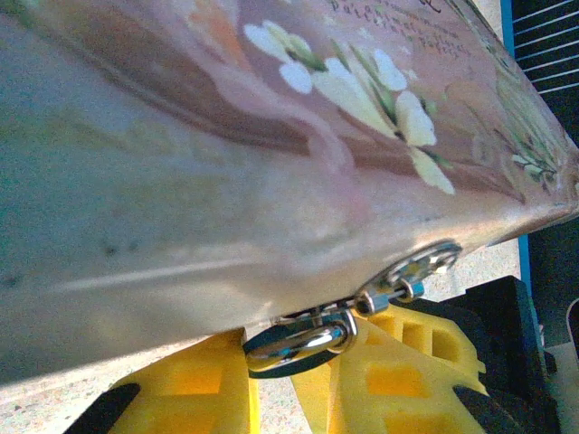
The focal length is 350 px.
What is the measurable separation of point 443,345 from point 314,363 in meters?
0.070

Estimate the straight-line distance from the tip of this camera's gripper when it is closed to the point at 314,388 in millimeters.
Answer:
36

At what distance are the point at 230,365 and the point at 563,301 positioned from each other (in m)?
0.656

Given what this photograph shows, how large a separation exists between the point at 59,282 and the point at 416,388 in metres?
0.063

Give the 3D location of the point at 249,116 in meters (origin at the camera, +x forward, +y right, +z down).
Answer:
(0.056, -0.006, -0.016)

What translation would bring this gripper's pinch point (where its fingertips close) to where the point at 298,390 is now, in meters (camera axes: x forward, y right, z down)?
(0.033, 0.002, 0.028)

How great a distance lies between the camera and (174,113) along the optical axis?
1.96 inches

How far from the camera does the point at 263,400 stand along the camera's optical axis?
8.76 inches

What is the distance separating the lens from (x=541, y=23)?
0.501 meters

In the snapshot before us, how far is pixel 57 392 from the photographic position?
0.497ft

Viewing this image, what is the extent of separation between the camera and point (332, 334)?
2.87 inches

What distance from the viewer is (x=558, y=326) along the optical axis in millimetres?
557

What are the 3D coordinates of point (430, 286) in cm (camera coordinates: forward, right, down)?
(35.0, 14.1, 7.0)

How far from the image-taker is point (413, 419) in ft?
0.190

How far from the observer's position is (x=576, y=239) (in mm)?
517

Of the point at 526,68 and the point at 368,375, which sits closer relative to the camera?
the point at 368,375

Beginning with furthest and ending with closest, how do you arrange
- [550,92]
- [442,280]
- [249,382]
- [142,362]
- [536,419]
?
[550,92], [442,280], [142,362], [536,419], [249,382]

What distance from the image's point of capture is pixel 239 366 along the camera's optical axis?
0.227 ft

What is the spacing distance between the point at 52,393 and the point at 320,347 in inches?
5.58

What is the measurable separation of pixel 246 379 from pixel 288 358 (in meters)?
0.011

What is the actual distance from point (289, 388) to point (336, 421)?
7.45 inches

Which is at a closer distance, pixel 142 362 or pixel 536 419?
pixel 536 419

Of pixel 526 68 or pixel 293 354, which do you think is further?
pixel 526 68

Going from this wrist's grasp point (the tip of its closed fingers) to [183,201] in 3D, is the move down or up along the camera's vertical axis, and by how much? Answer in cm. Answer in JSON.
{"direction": "up", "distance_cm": 3.6}

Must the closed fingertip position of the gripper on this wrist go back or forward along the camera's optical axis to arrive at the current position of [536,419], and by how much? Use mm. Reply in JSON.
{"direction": "forward", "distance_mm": 29}

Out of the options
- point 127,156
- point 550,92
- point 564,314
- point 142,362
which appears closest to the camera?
point 127,156

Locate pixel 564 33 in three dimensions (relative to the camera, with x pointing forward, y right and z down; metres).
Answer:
(0.484, 0.382, -0.253)
